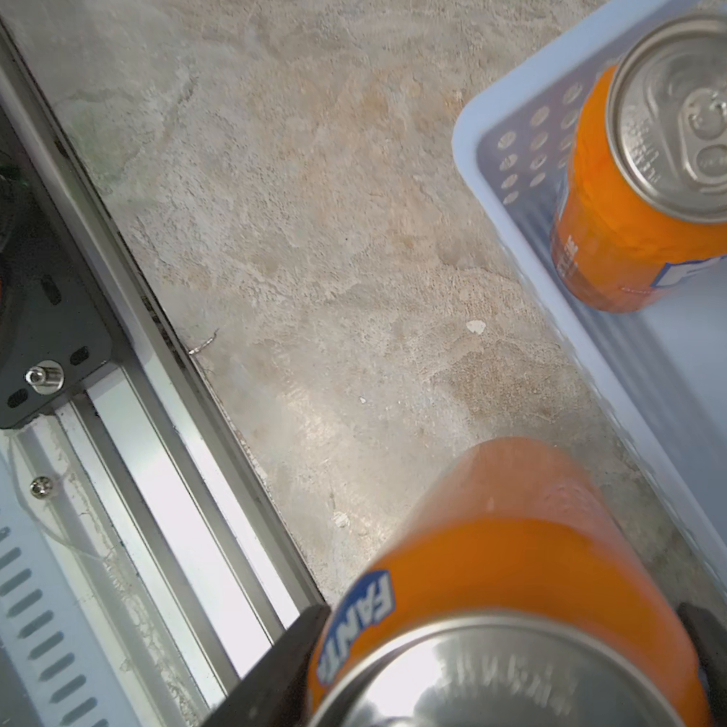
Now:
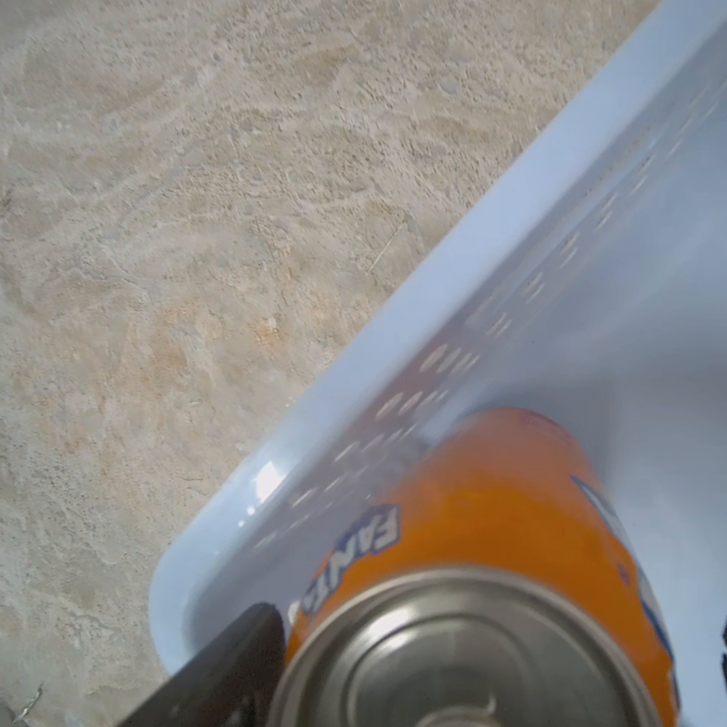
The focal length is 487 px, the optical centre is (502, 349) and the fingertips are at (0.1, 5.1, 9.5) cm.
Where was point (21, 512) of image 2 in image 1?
[231, 196]
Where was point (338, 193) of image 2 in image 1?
[524, 16]
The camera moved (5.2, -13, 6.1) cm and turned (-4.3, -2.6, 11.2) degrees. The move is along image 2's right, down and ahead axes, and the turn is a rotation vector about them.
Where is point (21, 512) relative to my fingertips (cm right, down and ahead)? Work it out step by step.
Match in image 1: (231, 196)
Lens distortion: small, but non-square pixels can throw off triangulation
Depth ≈ 20.1 cm
Right of the camera ≈ -19.9 cm
Down from the camera ≈ 6.3 cm
Offset = (right, down, depth) - fingertips = (-19.9, 6.3, 20.1) - (0.1, 5.1, 9.5) = (-20.0, 1.2, 10.6) cm
Between the fingers? no
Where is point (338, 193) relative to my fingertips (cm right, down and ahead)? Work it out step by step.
Match in image 1: (524, 16)
Lens distortion: small, but non-square pixels can throw off triangulation
Depth ≈ 18.8 cm
Right of the camera ≈ -6.4 cm
Down from the camera ≈ -5.6 cm
Offset = (right, down, depth) - fingertips = (-6.4, -5.6, 18.8) - (0.1, 5.1, 9.5) = (-6.5, -10.7, 9.3) cm
Between the fingers? no
